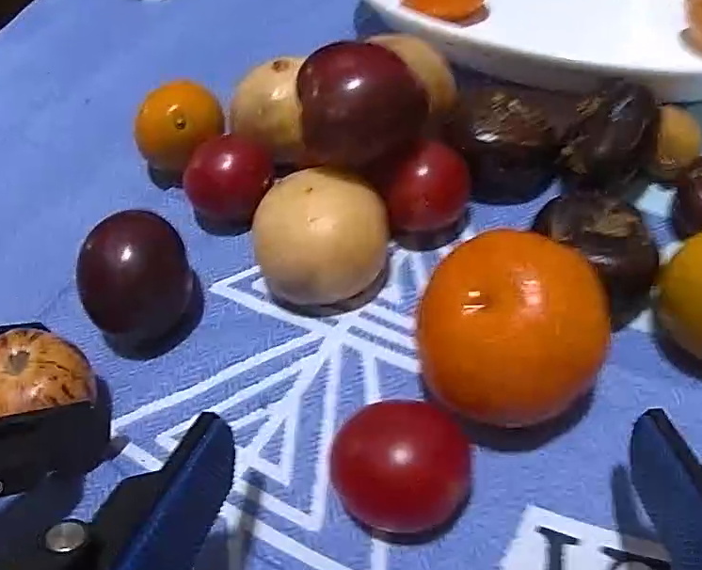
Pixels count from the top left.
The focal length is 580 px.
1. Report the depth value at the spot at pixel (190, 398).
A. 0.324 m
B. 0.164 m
B
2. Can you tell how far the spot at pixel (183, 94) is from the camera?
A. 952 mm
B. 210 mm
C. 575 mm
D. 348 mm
B
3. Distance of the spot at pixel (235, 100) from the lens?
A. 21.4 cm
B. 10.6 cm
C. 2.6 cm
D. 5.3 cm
A
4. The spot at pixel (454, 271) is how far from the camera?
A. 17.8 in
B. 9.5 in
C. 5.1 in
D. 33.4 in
C
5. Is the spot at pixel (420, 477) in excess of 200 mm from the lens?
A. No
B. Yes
A
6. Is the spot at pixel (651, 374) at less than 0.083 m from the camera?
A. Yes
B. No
B
